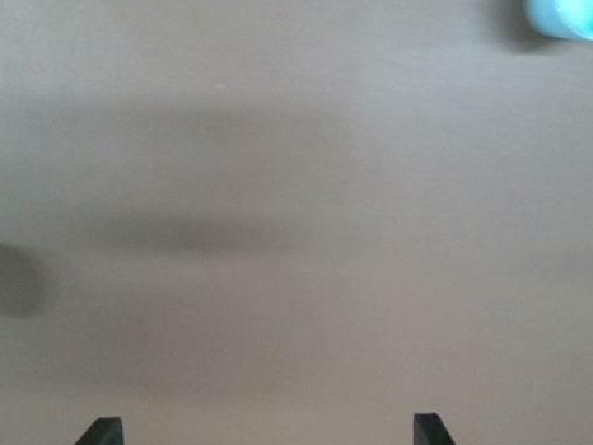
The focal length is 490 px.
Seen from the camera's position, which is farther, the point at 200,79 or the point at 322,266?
the point at 322,266

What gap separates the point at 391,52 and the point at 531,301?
0.27 meters

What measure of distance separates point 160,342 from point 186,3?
0.33 m

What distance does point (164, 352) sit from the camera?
0.51 metres

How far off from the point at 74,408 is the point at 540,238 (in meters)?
0.52

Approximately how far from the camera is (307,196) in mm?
460

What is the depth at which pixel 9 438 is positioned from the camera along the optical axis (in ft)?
1.82

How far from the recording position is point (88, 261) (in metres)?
0.49

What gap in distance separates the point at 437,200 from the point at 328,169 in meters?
0.10

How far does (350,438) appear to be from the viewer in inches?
20.48

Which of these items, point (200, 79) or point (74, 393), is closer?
point (200, 79)

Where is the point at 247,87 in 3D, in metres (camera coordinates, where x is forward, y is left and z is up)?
(0.439, 0.043, 0.119)

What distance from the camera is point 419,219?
0.46 m

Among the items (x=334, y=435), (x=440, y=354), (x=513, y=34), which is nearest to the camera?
(x=513, y=34)

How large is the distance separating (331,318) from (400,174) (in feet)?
0.51

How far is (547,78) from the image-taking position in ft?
1.37

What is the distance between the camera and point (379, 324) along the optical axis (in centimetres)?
48.6

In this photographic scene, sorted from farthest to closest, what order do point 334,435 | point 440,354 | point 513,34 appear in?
point 334,435 → point 440,354 → point 513,34

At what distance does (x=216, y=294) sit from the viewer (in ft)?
1.61

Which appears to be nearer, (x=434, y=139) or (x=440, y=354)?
(x=434, y=139)

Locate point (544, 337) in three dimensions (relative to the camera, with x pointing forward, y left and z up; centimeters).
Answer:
(47.5, -24.4, -11.4)

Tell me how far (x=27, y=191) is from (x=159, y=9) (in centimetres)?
21.5

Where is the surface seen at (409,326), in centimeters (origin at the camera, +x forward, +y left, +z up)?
(48.3, -11.2, -10.3)
